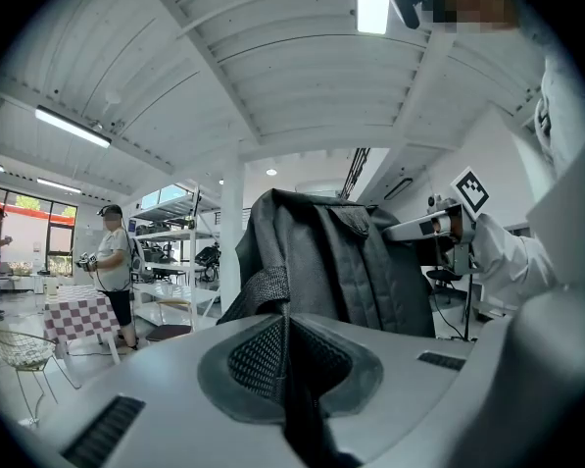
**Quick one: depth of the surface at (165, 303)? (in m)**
1.144 m.

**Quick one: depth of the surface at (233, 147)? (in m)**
2.004 m.

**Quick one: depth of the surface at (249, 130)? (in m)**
1.633 m.

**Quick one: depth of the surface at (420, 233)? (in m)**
0.178 m.

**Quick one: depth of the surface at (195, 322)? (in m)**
1.296 m.

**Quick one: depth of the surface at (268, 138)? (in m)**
1.959 m.

